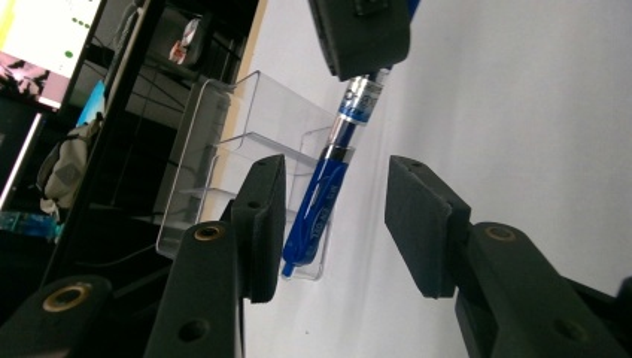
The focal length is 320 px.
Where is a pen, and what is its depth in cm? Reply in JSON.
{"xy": [365, 85], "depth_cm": 10.9}
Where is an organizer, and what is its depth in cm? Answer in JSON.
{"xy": [255, 123], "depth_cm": 20.5}
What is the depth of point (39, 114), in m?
1.298
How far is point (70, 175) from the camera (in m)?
0.995
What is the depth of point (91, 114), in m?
1.153
